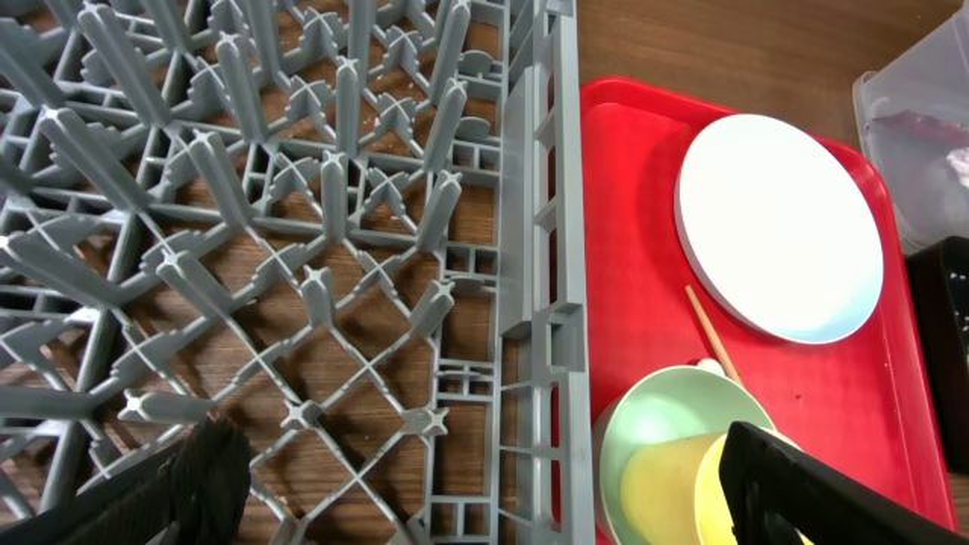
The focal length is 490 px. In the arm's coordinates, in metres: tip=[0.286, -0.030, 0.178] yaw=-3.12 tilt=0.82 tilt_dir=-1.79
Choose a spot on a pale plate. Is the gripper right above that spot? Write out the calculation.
Pale plate: at (775, 221)
Where the gripper would land: (398, 442)
Error right in the picture ≈ 0.284 m
Error up in the picture ≈ 0.168 m
Picture right, in the arm's axes = (cos(yaw), sin(yaw)) = (cos(-3.12), sin(-3.12)) = (-1.000, -0.022)
Picture up, in the arm's axes = (-sin(yaw), cos(yaw)) = (0.022, -1.000)
Move = error right · picture right + error up · picture up = 0.284 · (-1.000, -0.022) + 0.168 · (0.022, -1.000) = (-0.280, -0.174) m
Target = tip + move = (0.286, -0.030) + (-0.280, -0.174) = (0.006, -0.204) m
Length of the move = √((-0.280)² + (-0.174)²) = 0.330 m
Lined up (within 0.02 m)? 0.330 ≥ 0.02, so no
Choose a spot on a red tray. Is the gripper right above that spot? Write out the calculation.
Red tray: at (842, 391)
Where the gripper would land: (398, 442)
Error right in the picture ≈ 0.323 m
Error up in the picture ≈ 0.039 m
Picture right, in the arm's axes = (cos(yaw), sin(yaw)) = (cos(-3.12), sin(-3.12)) = (-1.000, -0.022)
Picture up, in the arm's axes = (-sin(yaw), cos(yaw)) = (0.022, -1.000)
Move = error right · picture right + error up · picture up = 0.323 · (-1.000, -0.022) + 0.039 · (0.022, -1.000) = (-0.322, -0.046) m
Target = tip + move = (0.286, -0.030) + (-0.322, -0.046) = (-0.036, -0.076) m
Length of the move = √((-0.322)² + (-0.046)²) = 0.325 m
Lined up (within 0.02 m)? 0.325 ≥ 0.02, so no
